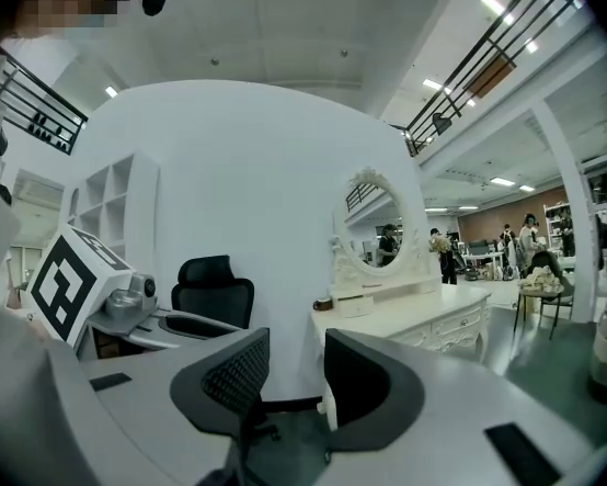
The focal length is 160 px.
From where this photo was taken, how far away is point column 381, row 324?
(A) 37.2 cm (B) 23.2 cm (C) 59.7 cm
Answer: (C) 59.7 cm
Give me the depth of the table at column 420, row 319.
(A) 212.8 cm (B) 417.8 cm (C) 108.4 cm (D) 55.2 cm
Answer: (D) 55.2 cm
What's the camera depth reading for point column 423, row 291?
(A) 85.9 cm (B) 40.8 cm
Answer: (A) 85.9 cm
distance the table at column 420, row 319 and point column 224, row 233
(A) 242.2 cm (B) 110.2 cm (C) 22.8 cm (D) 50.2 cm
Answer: (B) 110.2 cm
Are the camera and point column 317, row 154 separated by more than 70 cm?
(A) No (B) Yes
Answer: (B) Yes
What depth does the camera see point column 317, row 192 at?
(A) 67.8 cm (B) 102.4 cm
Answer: (B) 102.4 cm
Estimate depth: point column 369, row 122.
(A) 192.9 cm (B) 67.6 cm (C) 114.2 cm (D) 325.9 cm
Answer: (C) 114.2 cm
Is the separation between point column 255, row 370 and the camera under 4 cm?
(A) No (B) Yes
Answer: (A) No
